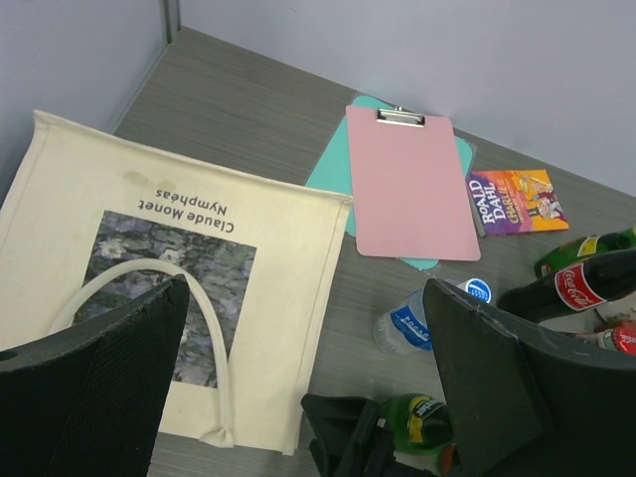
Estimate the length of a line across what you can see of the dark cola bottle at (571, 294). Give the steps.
Actual size ≈ 5.6 cm
Opposite edges: (563, 269), (577, 311)
Size in pixels = √((577 - 563)² + (311 - 269)²) = 44 px
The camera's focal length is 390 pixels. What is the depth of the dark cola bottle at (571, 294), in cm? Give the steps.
Depth = focal length × actual size / size in pixels = 390 × 5.6 / 44 = 49.6 cm
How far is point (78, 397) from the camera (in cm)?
7.7
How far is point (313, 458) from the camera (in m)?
0.435
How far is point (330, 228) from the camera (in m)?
0.469
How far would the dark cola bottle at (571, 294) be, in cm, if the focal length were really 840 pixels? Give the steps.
Depth = focal length × actual size / size in pixels = 840 × 5.6 / 44 = 106.9 cm
